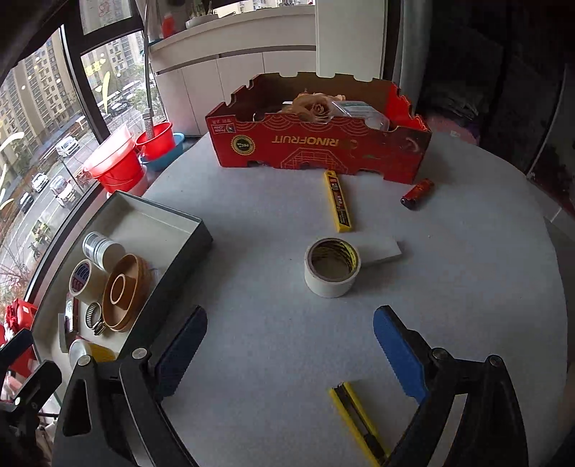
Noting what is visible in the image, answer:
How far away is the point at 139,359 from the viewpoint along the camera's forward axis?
6.2 cm

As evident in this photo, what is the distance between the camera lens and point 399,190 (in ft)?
0.873

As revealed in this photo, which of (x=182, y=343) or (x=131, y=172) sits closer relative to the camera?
(x=182, y=343)

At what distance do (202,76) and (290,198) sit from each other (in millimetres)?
1254

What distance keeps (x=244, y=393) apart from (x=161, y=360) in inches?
4.53

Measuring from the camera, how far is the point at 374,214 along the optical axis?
24.4 cm

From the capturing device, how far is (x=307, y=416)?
0.446ft

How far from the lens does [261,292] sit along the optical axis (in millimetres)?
200

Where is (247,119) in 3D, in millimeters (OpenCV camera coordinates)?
(-78, -233, 354)

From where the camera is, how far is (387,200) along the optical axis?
0.841ft

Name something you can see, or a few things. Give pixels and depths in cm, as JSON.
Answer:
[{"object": "red box", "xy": [323, 144], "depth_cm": 25.2}]

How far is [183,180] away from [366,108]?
0.973 ft

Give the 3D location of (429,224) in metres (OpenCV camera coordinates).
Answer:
(0.170, -0.026, 0.232)

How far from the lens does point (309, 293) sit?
19.7 centimetres

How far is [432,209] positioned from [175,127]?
5.732 ft

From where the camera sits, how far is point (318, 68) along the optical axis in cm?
67.6

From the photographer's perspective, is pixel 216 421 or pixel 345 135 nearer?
pixel 216 421
